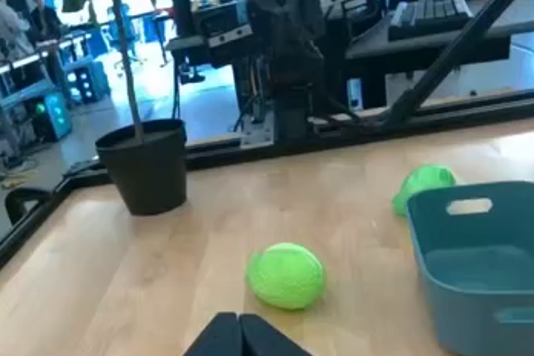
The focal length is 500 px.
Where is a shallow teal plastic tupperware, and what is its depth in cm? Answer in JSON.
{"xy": [519, 296], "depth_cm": 28.0}
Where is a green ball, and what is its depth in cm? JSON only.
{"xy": [287, 278], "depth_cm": 39.2}
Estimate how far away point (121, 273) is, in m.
0.527
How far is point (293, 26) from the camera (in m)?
0.514
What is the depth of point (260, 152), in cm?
75.5
